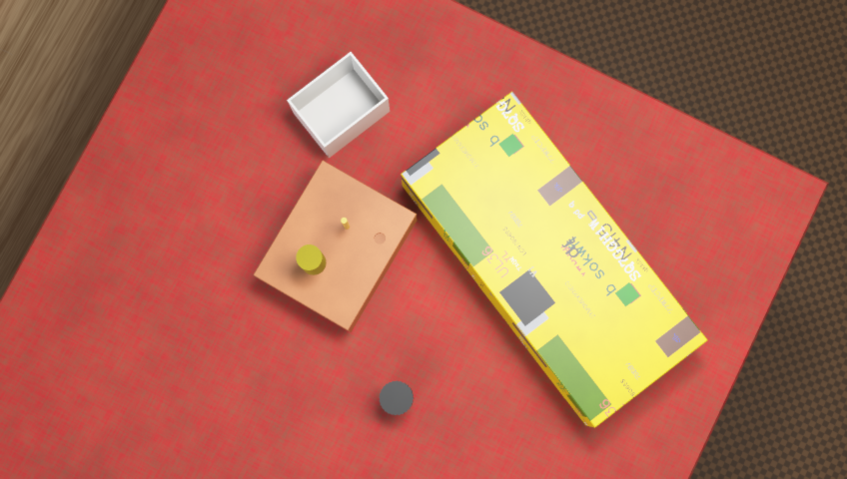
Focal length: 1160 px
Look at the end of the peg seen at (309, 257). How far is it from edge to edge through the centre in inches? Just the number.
0.8
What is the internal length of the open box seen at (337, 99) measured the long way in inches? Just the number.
2.5
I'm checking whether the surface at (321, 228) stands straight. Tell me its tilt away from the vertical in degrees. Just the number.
90
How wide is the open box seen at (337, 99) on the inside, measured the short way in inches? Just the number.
1.9
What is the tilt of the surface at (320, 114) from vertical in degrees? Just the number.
90
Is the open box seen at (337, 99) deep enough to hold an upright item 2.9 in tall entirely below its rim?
nope
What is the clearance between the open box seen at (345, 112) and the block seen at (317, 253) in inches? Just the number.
0.4
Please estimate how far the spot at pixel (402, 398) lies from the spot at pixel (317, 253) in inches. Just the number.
5.5
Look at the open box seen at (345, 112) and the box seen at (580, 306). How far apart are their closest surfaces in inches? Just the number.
2.3
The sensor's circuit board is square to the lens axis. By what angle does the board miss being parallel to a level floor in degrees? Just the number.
7
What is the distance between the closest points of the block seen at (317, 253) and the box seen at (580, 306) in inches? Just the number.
0.3
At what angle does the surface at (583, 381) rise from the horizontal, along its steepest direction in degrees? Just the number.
0
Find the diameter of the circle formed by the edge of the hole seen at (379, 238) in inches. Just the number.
0.4
